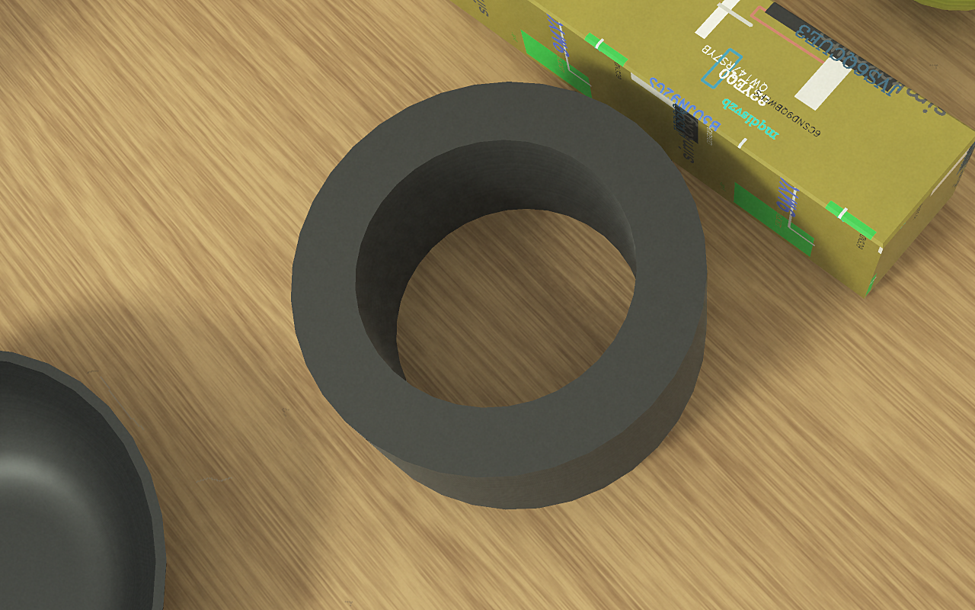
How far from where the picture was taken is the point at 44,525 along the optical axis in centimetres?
37.2

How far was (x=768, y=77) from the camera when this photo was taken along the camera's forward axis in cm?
34.0

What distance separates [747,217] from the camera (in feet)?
1.218

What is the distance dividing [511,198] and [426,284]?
0.037 m

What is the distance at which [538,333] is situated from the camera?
1.215 feet

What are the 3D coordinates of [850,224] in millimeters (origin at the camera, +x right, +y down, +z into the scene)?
(95, -21, 323)

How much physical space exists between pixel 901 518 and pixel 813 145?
0.104 m

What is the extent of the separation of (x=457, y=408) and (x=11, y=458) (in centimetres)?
15.2

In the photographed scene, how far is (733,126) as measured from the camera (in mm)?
337

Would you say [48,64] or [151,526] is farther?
[48,64]

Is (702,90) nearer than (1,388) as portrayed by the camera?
Yes

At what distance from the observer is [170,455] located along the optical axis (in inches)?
14.84

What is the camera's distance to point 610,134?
1.098 feet

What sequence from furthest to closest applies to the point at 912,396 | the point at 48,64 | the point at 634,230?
the point at 48,64, the point at 912,396, the point at 634,230

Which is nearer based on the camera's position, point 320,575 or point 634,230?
point 634,230

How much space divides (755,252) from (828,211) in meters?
0.044

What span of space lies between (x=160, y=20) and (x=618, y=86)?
0.171 m

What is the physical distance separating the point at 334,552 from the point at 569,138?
137mm

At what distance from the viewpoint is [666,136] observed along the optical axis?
36.8 cm

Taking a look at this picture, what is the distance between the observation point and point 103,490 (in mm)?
365

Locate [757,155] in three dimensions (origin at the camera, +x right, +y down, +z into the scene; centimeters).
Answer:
(7.3, -4.1, 33.3)

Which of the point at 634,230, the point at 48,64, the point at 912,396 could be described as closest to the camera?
the point at 634,230

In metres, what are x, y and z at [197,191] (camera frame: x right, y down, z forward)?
(-0.096, -0.037, 0.406)
